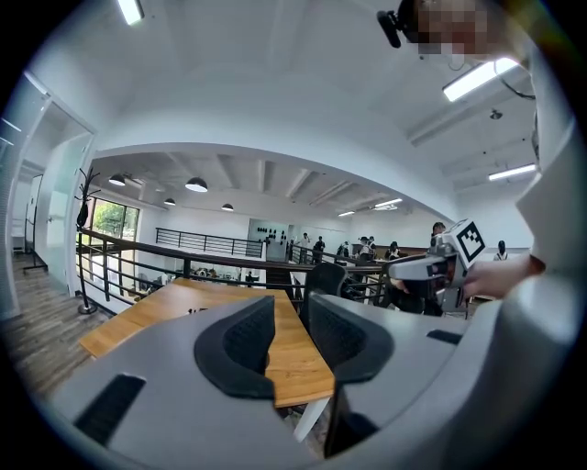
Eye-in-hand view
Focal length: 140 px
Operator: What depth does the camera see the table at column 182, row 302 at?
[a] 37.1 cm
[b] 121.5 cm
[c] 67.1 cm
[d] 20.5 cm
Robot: [c] 67.1 cm
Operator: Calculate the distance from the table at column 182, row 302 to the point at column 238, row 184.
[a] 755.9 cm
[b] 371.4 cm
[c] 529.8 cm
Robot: [c] 529.8 cm
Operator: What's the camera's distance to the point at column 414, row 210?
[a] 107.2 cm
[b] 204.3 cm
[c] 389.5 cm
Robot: [c] 389.5 cm
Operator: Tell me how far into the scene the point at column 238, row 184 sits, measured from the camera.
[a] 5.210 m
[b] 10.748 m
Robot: [a] 5.210 m
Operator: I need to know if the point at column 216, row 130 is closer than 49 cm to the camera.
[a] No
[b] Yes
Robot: [a] No
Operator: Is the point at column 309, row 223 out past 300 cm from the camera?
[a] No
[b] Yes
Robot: [b] Yes
